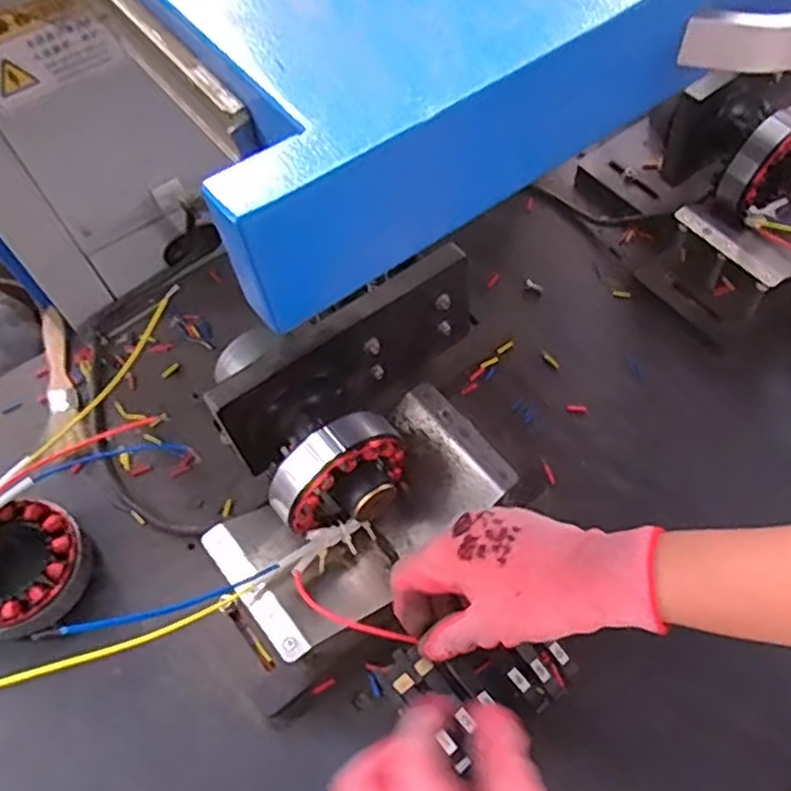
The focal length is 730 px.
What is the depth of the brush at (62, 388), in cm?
57.0
